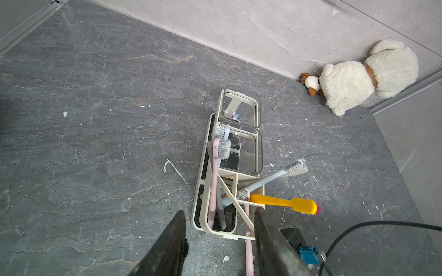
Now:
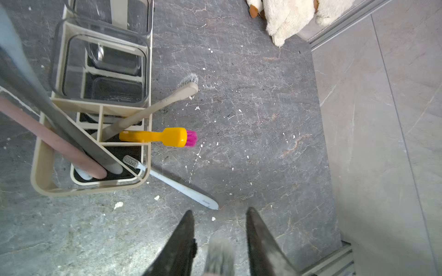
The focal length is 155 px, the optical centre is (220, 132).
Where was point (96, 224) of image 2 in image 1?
[211, 274]
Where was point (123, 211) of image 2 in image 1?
[229, 266]
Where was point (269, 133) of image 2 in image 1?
[347, 201]
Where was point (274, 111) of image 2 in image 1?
[348, 177]
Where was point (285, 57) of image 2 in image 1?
[348, 124]
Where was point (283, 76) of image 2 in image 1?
[349, 142]
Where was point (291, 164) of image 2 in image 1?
[382, 242]
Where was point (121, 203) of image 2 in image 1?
[228, 258]
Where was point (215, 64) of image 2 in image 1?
[287, 136]
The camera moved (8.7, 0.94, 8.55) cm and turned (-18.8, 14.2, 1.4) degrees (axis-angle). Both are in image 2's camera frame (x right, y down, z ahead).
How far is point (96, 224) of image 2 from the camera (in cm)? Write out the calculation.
Same point in image 1: (211, 274)
Lens distortion: small, but non-square pixels can throw off triangulation
Depth by eye ≈ 20.7 cm
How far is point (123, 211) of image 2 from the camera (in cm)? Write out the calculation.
Same point in image 1: (229, 266)
Lens distortion: small, but non-square pixels can throw off triangulation
Depth by eye ≈ 22.5 cm
